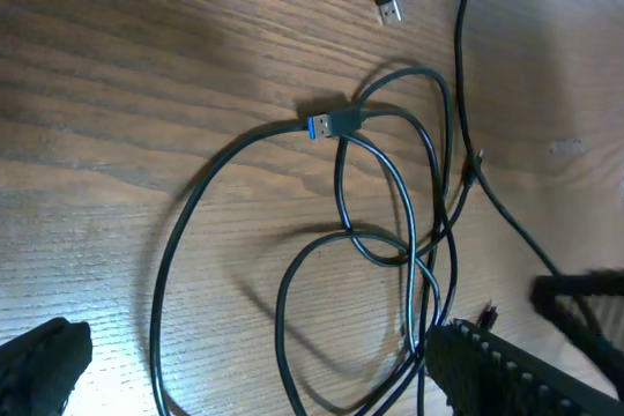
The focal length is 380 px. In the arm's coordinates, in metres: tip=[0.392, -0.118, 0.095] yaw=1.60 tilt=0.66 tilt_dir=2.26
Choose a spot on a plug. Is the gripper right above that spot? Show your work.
Plug: pixel (322, 123)
Going straight down, the gripper lands at: (147, 263)
Offset right in the image: about 0.099 m
Offset up in the image: about 0.075 m
Image right, in the arm's axes = (cos(yaw), sin(yaw)) = (cos(1.60), sin(1.60)) = (-0.029, 1.000)
Image up, in the arm's axes = (-sin(yaw), cos(yaw)) = (-1.000, -0.029)
Move = offset right * image right + offset up * image up = 0.099 * (-0.029, 1.000) + 0.075 * (-1.000, -0.029) = (-0.078, 0.097) m
Target = tip + move = (0.392, -0.118) + (-0.078, 0.097) = (0.314, -0.021) m
Length of the move = sqrt((-0.078)^2 + 0.097^2) = 0.124 m
Lined up (within 0.02 m)? 0.124 >= 0.02, so no
